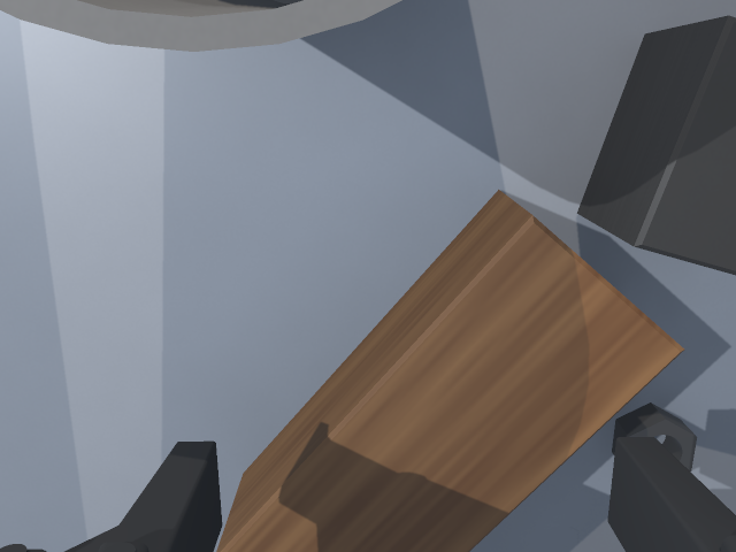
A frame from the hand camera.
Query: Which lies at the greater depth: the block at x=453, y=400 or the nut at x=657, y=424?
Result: The nut.
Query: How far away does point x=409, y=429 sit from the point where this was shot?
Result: Approximately 5.7 in.
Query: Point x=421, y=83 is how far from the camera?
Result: Approximately 6.3 in.
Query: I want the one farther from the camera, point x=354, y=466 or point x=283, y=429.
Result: Point x=283, y=429.
